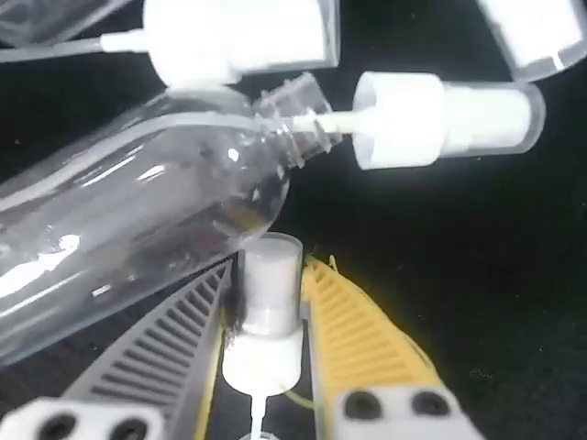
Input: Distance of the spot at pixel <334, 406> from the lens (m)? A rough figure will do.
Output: 0.08 metres
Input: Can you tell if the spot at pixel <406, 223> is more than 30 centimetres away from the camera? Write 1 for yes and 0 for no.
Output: 0
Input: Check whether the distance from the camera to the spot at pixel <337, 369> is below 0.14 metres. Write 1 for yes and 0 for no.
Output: 1
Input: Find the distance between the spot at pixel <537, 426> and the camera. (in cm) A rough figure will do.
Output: 16 centimetres
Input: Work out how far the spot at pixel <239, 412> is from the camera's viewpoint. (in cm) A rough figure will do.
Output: 17 centimetres
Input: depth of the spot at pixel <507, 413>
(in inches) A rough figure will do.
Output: 6 inches
